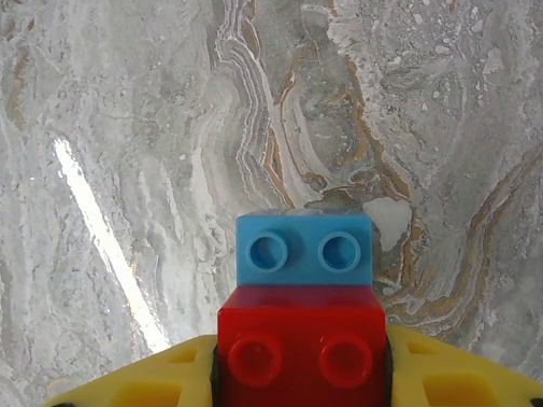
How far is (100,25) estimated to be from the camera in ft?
0.60

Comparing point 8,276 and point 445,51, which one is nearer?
point 445,51

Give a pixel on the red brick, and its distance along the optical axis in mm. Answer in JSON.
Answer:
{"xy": [302, 373], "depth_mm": 78}

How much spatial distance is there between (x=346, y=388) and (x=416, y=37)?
0.470 feet

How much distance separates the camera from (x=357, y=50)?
6.65 inches

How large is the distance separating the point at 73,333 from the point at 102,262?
0.03 m

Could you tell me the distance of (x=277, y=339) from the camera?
78 millimetres

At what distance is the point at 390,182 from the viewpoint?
0.555ft

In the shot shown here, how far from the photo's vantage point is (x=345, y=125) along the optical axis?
0.17 meters

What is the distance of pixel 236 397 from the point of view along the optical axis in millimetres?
80

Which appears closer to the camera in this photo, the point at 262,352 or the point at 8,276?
the point at 262,352

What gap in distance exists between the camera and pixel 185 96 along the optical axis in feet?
0.58

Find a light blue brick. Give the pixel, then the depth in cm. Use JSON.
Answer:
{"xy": [304, 249], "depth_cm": 9.1}

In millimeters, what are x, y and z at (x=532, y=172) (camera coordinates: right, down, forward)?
(105, -12, 162)

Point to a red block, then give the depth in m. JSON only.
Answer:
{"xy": [302, 308], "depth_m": 0.078}

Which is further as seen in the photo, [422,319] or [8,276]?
[8,276]

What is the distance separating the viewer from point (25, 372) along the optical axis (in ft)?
0.63

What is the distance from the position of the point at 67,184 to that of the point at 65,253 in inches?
1.18

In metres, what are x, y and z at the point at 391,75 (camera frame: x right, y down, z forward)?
(0.049, -0.052, 0.168)

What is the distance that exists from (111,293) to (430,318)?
0.14 meters
